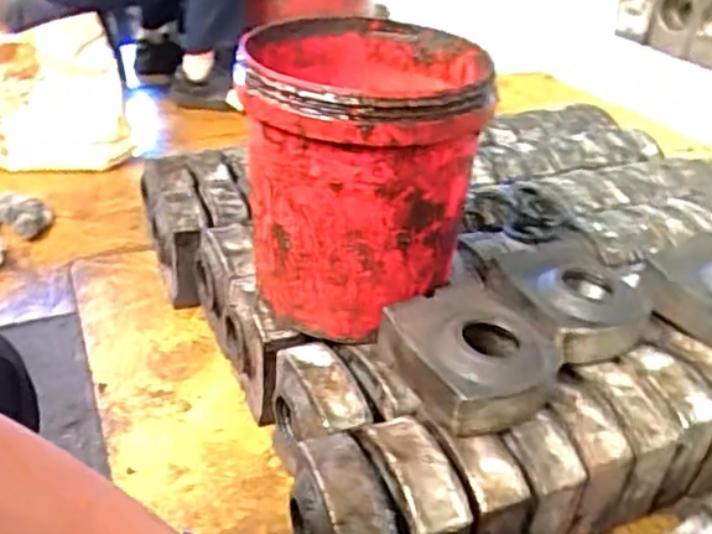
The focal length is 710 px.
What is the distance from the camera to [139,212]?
1610mm

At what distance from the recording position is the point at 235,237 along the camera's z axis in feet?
3.833

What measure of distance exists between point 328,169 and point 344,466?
0.326 meters

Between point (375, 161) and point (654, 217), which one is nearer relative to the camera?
point (375, 161)

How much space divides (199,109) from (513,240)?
1.253 m

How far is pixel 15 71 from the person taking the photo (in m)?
1.793

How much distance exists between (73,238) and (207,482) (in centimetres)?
79.8

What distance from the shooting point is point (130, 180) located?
67.41 inches

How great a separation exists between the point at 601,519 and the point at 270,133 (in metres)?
0.630

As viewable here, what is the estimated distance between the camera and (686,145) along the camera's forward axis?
2.212 metres

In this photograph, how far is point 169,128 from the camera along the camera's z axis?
227.5 cm

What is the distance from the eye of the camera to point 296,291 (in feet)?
3.015

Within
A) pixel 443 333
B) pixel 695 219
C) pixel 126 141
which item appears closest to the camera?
pixel 443 333

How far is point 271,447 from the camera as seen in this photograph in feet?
3.394

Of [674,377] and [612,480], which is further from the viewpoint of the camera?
[674,377]

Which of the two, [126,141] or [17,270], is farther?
[126,141]

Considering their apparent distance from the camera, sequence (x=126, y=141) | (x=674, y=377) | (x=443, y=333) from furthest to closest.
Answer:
(x=126, y=141) → (x=674, y=377) → (x=443, y=333)

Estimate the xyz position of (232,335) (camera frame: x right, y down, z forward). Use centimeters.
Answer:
(-18.6, 10.2, 106.0)

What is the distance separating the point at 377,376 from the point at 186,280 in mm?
515

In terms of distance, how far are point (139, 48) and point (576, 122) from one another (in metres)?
1.426

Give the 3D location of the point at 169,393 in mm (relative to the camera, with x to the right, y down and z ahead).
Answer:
(-294, 199, 1108)

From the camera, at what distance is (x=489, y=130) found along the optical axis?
1627mm

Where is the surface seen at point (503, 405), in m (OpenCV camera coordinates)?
(0.164, 0.155, 0.791)
